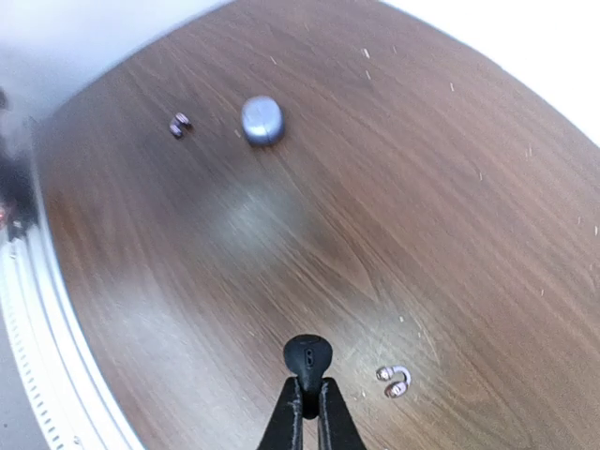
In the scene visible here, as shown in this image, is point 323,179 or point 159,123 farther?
point 159,123

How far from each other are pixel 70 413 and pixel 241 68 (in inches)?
20.08

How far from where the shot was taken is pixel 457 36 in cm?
45.9

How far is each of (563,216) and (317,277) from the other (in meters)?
0.309

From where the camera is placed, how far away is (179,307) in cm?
28.9

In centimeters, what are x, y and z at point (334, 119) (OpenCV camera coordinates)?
(3.6, -12.7, 37.5)

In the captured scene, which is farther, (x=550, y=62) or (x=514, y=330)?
(x=550, y=62)

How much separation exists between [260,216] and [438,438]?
27.8cm

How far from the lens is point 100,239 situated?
32.7cm

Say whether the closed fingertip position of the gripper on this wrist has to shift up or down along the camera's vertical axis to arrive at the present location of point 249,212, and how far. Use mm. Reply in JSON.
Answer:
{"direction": "up", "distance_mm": 66}

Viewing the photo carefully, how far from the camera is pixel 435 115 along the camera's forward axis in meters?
0.370

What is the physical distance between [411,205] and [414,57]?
0.267 metres

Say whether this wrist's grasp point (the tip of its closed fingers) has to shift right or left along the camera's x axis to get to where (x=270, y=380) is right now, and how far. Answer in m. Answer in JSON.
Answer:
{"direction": "left", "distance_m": 0.032}

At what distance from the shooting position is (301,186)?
33.7cm

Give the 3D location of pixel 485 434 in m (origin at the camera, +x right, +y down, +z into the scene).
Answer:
(0.166, 0.194, 0.214)

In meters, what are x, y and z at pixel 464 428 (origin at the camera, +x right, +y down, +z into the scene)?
(0.144, 0.185, 0.220)

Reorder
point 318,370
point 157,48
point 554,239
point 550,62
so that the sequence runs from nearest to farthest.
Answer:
1. point 318,370
2. point 554,239
3. point 550,62
4. point 157,48

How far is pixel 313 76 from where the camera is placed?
0.413 metres

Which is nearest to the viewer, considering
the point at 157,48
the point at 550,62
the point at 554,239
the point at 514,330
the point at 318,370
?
the point at 318,370

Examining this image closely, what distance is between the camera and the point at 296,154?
0.355 metres

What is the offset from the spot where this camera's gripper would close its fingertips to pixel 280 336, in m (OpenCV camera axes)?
(-0.023, 0.046, 0.180)

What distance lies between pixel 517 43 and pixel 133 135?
62.1cm

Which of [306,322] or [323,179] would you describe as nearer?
[306,322]

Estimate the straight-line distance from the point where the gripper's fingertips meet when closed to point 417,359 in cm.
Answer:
20.0

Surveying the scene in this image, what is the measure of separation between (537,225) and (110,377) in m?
0.494

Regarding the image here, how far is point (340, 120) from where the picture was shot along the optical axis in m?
0.373

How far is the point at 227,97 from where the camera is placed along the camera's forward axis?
40.7 cm
